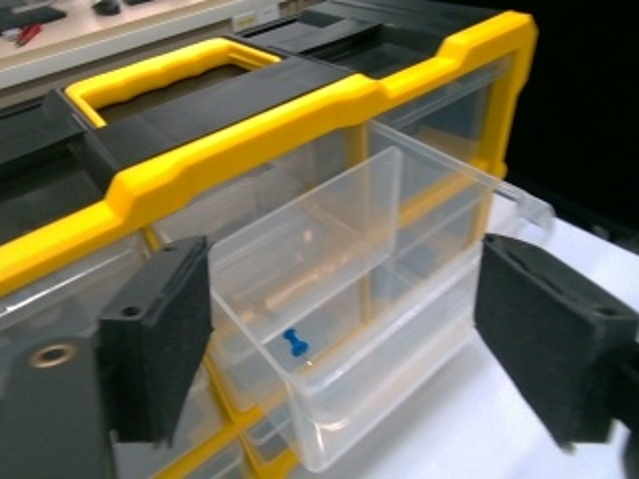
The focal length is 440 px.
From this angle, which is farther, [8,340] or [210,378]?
[210,378]

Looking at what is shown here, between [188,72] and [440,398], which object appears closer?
[188,72]

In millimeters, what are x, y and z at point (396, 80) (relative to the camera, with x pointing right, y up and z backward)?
(39, 81, -223)

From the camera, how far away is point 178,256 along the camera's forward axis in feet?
0.300

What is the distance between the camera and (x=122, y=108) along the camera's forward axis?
251 millimetres

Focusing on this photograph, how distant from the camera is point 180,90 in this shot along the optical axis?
26.5 centimetres

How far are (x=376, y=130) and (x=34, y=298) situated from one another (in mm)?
165

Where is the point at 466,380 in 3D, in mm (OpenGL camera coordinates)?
(141, -136, -425)

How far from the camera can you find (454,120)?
11.25 inches

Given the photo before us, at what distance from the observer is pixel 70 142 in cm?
19.3

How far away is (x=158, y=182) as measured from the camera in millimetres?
160

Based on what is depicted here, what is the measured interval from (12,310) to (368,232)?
0.158 meters

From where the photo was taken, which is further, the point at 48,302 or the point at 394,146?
the point at 394,146

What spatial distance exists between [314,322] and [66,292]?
0.172 meters

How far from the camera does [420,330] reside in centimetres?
13.3

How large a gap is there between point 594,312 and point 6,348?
0.192m

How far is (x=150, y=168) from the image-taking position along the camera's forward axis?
163mm

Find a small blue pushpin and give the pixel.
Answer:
[294,346]
